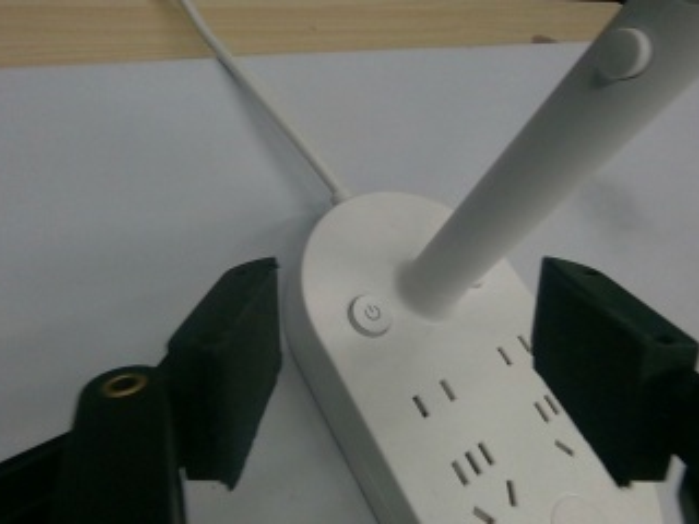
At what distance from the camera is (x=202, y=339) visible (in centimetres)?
7.0

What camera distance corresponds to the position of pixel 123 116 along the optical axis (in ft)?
0.73

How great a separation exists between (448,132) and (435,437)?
0.659ft

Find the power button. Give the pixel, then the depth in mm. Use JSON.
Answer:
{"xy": [372, 317], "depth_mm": 170}

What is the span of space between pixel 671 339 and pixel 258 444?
0.14 metres

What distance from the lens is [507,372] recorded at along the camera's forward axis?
0.18 meters

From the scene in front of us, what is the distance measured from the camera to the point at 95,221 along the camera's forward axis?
0.627ft

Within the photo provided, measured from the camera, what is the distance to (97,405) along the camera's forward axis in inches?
2.43

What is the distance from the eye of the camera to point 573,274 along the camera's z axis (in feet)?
0.30

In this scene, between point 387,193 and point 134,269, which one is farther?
point 387,193

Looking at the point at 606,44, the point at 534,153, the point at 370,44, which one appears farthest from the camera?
the point at 370,44

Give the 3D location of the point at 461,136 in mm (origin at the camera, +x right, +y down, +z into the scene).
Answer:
(71, -80, 298)

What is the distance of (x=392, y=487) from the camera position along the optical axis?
0.15 metres

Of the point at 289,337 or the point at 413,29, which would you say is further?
the point at 413,29

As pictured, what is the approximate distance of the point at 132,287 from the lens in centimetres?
18.3

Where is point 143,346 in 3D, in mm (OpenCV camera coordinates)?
(-74, 30, 173)

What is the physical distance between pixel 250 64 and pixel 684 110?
0.41 metres

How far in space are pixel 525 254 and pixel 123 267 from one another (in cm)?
20.1
